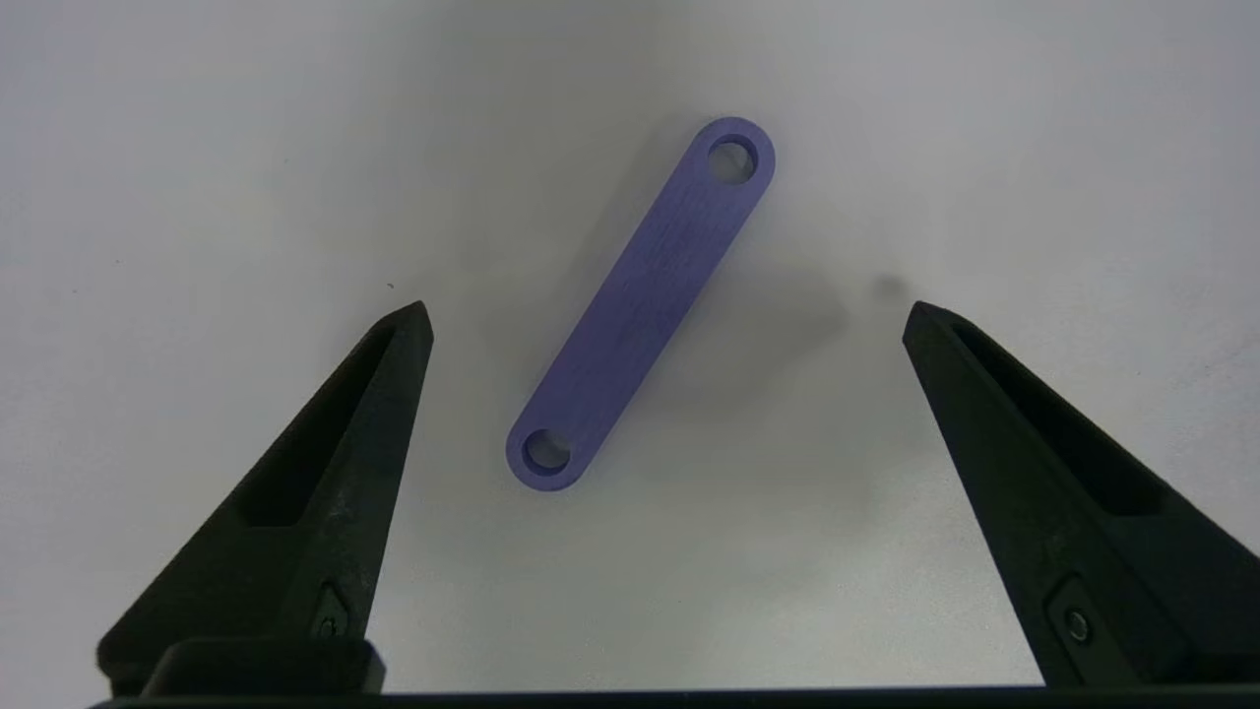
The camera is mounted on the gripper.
Operator: open gripper how much for the lilac bar, in inches? Just the number.
Robot: 0.7
Operator: Sanity check: how long is the lilac bar really, in inches? Just the number.
Robot: 3.5
Operator: How far into the scene is the lilac bar, counting from the camera, in inches? Just the number.
Robot: 5.1
